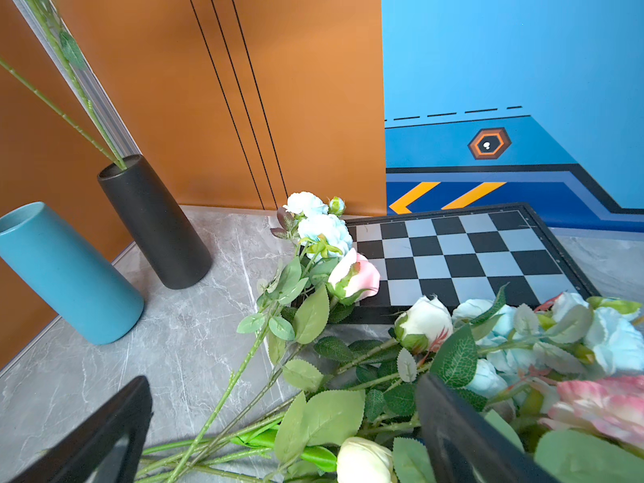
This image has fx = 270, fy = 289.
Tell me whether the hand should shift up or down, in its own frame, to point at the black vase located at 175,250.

down

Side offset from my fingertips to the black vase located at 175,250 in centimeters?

17.9 to the left

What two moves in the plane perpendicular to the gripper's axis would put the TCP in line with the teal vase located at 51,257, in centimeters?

30.0 to the left / 9.1 down

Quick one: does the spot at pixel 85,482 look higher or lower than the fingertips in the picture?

lower

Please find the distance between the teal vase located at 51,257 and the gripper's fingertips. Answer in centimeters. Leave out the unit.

39.2

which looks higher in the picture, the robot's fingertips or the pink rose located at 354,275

the pink rose located at 354,275

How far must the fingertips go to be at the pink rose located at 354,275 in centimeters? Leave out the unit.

22.8

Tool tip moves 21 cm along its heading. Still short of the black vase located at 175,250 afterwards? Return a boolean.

true

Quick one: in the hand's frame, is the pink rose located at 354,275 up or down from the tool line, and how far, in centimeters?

8.8 down

